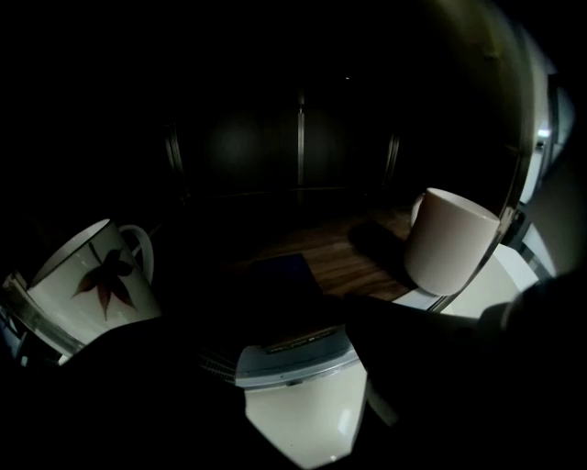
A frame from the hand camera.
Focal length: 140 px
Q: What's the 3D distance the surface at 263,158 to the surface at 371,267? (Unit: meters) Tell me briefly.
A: Around 0.372 m, point to point.
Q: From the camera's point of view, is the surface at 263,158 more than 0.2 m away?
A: Yes
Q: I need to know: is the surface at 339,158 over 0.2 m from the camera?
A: Yes
